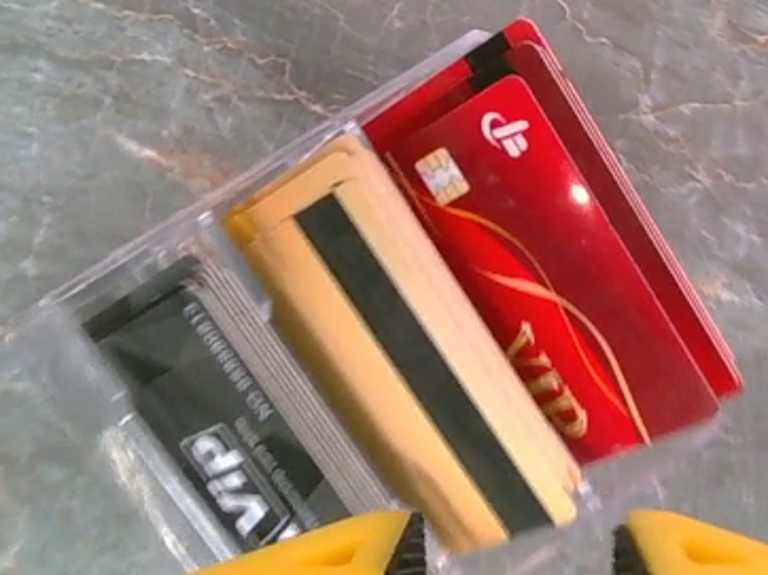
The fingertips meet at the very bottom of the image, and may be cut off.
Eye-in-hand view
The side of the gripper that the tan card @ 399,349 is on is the left.
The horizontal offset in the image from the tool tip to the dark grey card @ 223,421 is 0.061m to the left.
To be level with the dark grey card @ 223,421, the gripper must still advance 0.069m.
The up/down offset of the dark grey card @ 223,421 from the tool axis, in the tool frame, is 0.036m down.
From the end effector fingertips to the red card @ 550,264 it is 0.090m.
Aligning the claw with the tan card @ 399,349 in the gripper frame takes 0.025m to the left and 0.024m down.
